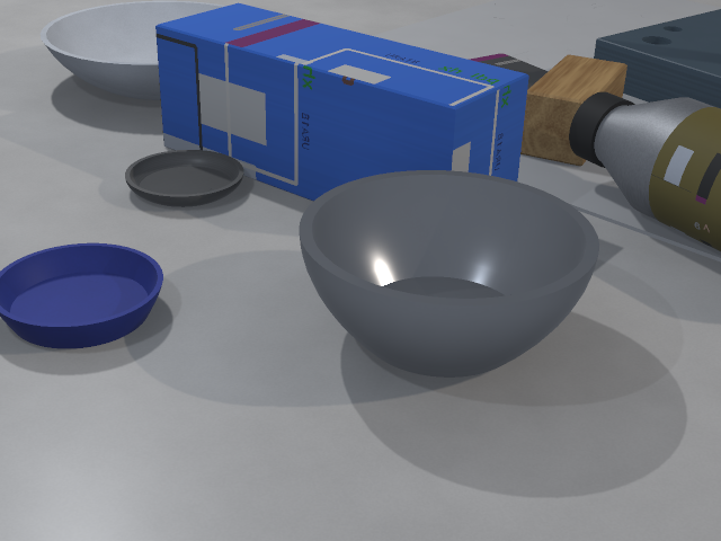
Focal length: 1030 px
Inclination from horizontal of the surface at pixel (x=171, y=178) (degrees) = 0
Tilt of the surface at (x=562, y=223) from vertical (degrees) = 9
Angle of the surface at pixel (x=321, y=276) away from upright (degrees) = 9
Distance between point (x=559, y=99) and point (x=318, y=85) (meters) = 0.119
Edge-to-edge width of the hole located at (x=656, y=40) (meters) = 0.016
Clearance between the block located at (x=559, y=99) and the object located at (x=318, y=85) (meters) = 0.048
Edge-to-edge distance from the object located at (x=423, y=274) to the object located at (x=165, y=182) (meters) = 0.082
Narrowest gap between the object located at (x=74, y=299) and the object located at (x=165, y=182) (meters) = 0.052
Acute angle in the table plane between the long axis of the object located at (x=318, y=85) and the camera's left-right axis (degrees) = 38
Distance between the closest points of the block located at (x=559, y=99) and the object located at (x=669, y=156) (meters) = 0.009
